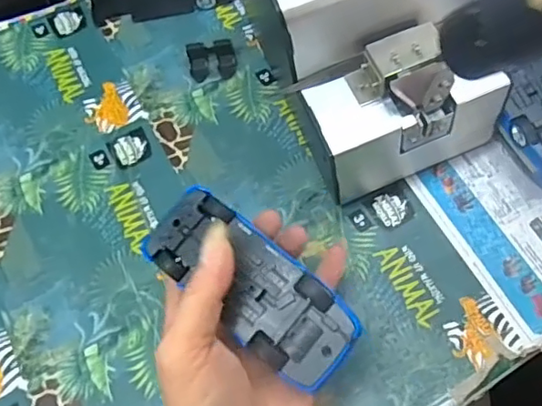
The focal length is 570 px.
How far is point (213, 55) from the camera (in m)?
0.449
